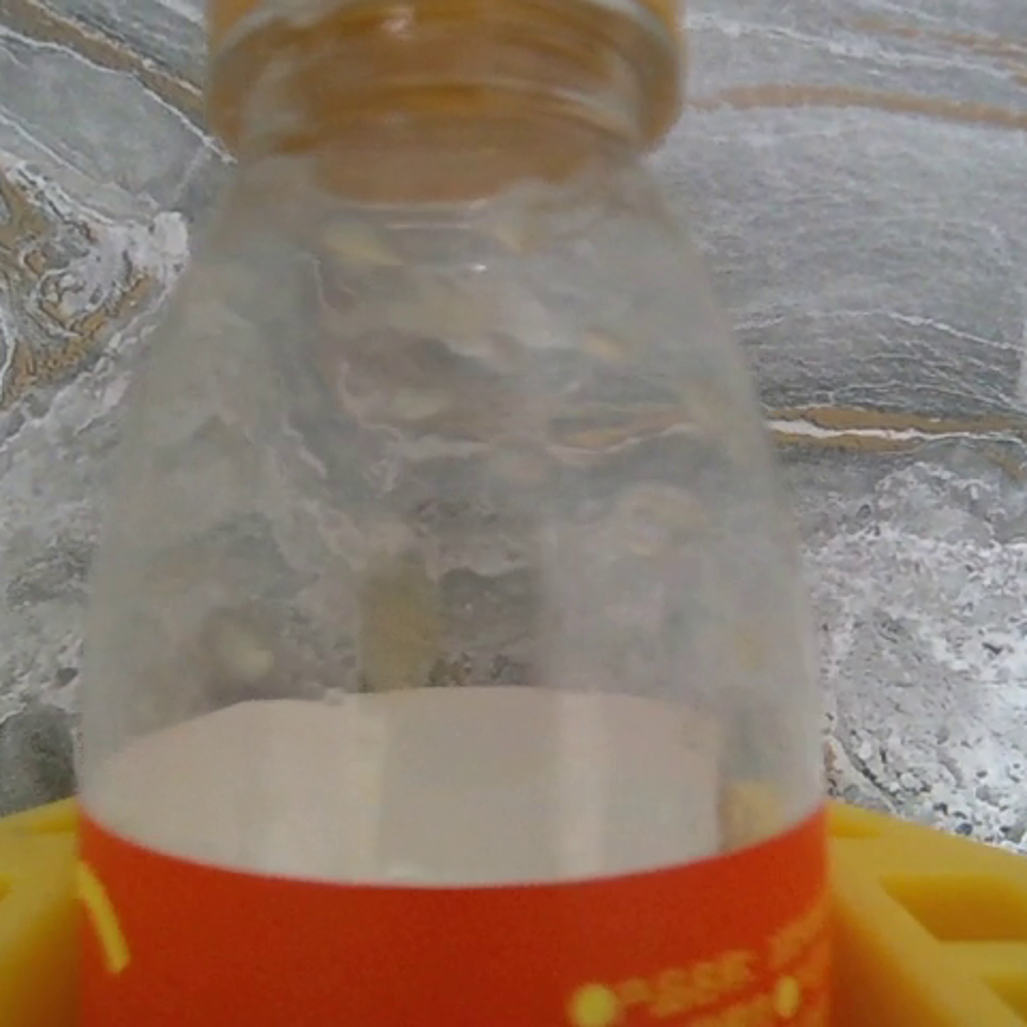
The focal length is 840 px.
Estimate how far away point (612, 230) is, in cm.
10.7
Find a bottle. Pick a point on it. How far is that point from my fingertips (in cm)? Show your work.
Where the fingertips would meet: pixel (448, 830), depth ≈ 9.3 cm
Bottle: pixel (570, 844), depth ≈ 5.6 cm
Ahead = object depth − fingertip depth = 5.6 − 9.3 = -3.7 cm
Right of the fingertips ≈ 0.8 cm
Down from the fingertips ≈ -1.3 cm
Straight-line distance = √(ahead² + right² + down²) = √((-3.7)² + 0.8² + (-1.3)²) = 4.0 cm
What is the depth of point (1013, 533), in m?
0.110
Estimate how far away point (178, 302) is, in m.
0.099
